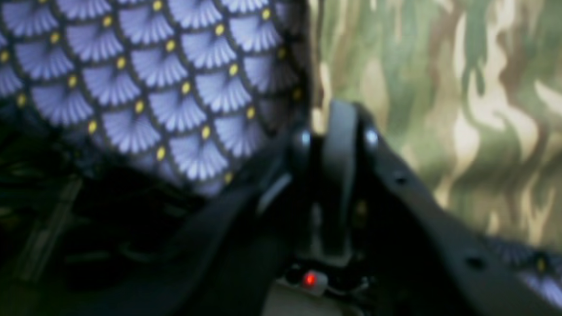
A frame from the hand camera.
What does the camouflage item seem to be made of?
It seems to be made of soft woven or knitted fabric.
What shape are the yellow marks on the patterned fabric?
Small round dots
Range to the purple cloth near [127, 28]?
Estimated at 215 mm.
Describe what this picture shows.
A blurry close-up shows dark gripper parts in front of a camouflage cloth and a purple-blue patterned cloth, with a small red light glowing near the bottom.
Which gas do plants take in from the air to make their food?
Carbon dioxide
